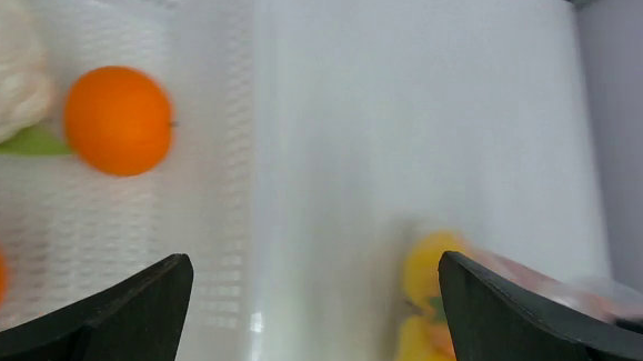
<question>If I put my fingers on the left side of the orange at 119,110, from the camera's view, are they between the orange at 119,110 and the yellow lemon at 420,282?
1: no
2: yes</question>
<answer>1</answer>
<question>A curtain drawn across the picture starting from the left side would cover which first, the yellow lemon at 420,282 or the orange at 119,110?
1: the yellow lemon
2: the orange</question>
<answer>2</answer>
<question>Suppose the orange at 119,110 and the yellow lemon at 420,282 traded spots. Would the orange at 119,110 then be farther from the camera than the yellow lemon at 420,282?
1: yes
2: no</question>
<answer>1</answer>
